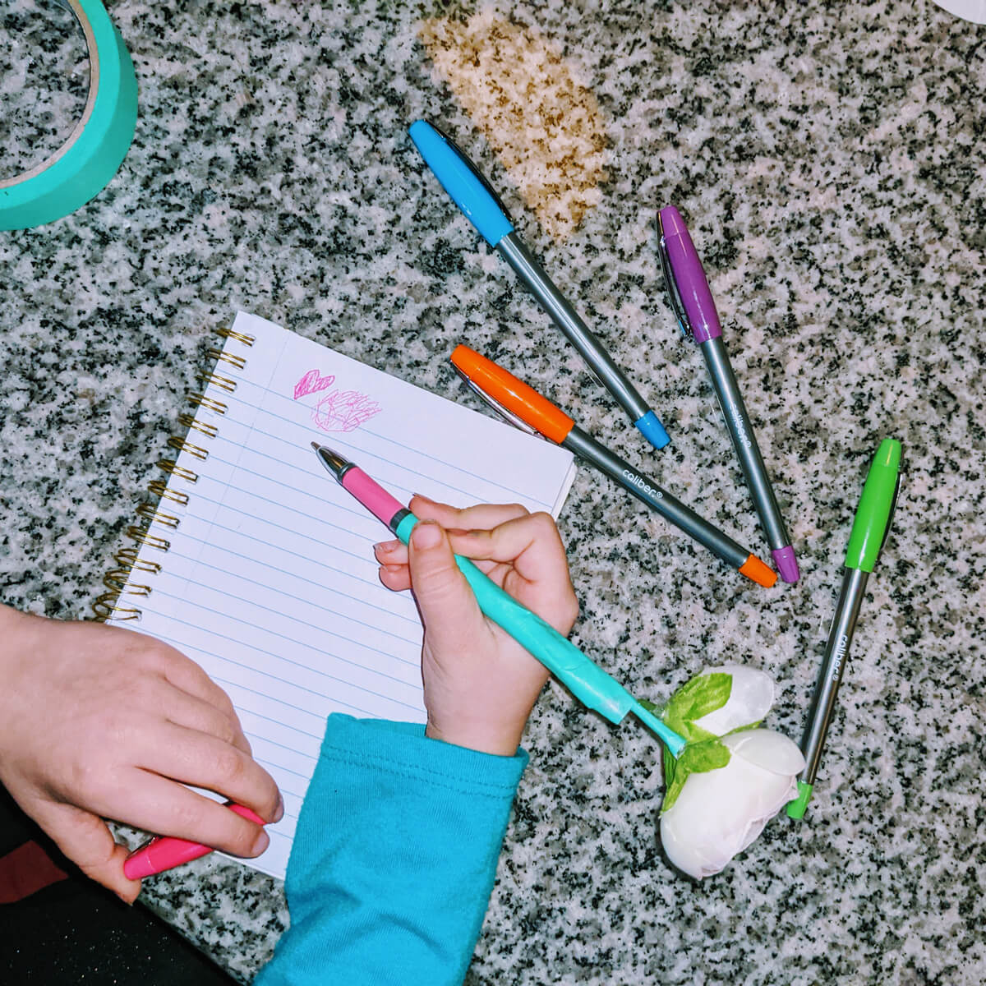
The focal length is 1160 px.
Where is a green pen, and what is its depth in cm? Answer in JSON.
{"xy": [849, 603], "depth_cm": 44.3}
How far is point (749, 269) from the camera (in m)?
0.450
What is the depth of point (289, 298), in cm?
44.1
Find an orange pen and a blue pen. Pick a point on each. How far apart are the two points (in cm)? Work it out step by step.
Orange pen: pixel (596, 455), depth ~ 43.4 cm
Blue pen: pixel (527, 268), depth ~ 43.7 cm
Offset in the image plane ~ 7.5 cm
Depth offset = 43.7 - 43.4 = 0.3 cm
Total distance = sqrt(offset in the image plane**2 + depth offset**2) = sqrt(7.5**2 + 0.3**2) = 7.5 cm
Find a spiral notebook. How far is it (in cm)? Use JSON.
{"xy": [305, 541], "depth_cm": 43.2}
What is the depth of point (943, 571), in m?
0.454
